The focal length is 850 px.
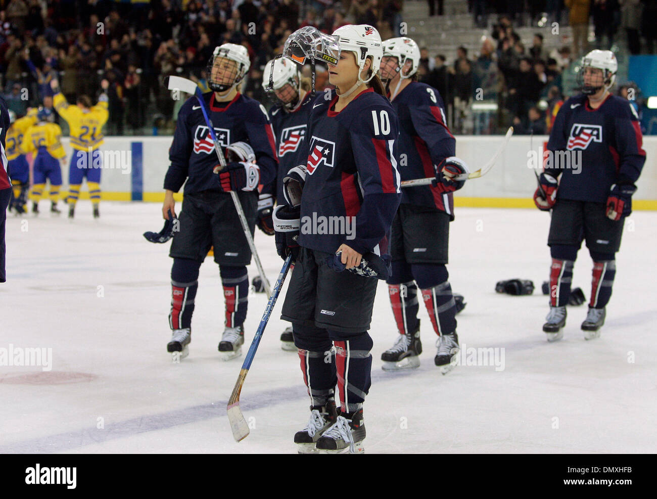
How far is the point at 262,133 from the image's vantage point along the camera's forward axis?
4242mm

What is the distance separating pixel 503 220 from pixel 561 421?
8182 mm

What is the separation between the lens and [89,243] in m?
8.98

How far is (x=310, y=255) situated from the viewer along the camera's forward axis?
284cm

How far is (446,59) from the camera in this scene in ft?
48.0

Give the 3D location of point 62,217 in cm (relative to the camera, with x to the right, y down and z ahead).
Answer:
(-377, -46, 1210)

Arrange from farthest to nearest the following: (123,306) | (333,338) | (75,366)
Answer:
(123,306) → (75,366) → (333,338)

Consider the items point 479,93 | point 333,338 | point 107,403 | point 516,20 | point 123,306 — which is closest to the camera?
point 333,338

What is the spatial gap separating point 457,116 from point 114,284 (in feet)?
24.8

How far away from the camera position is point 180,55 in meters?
15.8

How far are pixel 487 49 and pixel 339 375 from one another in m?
11.3

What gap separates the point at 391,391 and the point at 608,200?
1.85 meters

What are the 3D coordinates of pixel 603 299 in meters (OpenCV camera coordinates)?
(1.56, 0.28, 4.86)

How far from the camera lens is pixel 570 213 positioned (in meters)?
4.79

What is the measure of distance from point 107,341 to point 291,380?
1.24 meters

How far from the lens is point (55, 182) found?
40.1ft

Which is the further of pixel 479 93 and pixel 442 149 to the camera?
pixel 479 93

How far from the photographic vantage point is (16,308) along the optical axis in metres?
5.36

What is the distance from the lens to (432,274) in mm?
4020

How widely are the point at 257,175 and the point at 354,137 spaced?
1489mm

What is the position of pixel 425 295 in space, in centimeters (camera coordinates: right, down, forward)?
(46, 22, 405)

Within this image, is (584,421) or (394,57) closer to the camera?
(584,421)

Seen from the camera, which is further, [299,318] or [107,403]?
[107,403]
